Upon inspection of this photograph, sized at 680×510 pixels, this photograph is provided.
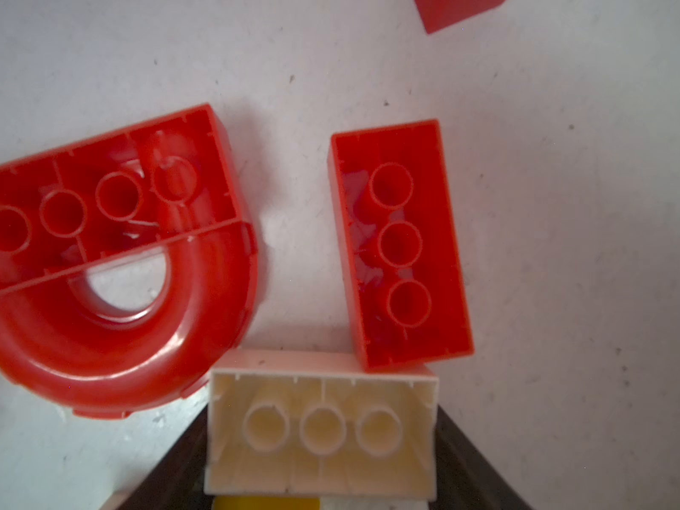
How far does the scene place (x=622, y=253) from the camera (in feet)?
0.387

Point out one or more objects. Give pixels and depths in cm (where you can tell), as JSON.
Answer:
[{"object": "red arch", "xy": [113, 353], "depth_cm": 8.3}, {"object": "yellow brick", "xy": [267, 504]}, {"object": "white brick", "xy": [319, 397], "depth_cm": 7.8}, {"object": "long red brick", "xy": [401, 246], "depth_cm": 9.0}]

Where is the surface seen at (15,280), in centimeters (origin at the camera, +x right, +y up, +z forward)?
(-9.6, -0.7, 7.6)

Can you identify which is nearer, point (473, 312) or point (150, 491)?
point (150, 491)

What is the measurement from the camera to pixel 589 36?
0.119m

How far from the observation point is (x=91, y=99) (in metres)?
0.096

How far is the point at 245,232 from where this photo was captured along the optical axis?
3.61 inches

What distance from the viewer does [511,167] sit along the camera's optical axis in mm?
114

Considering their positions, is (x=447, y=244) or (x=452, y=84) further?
(x=452, y=84)

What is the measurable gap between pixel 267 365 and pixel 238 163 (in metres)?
0.067

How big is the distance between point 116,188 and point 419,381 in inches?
3.98

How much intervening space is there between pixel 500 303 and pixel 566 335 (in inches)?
1.09

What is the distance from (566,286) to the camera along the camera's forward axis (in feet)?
0.378

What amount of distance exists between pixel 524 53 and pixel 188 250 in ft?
0.458

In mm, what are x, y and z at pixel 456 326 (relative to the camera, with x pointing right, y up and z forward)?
(33, -19, 86)

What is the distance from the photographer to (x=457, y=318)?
8.5 centimetres

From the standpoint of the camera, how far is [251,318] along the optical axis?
0.100 metres
